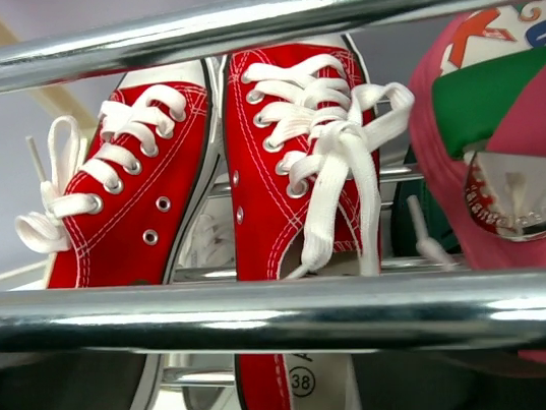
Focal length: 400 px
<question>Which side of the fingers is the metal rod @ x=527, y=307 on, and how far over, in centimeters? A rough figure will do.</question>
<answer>5 cm right</answer>
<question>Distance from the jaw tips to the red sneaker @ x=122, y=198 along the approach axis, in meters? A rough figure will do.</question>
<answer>0.06 m</answer>
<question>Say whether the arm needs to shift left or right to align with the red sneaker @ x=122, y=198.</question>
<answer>left</answer>
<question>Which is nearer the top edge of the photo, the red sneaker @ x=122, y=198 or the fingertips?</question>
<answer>the red sneaker @ x=122, y=198</answer>
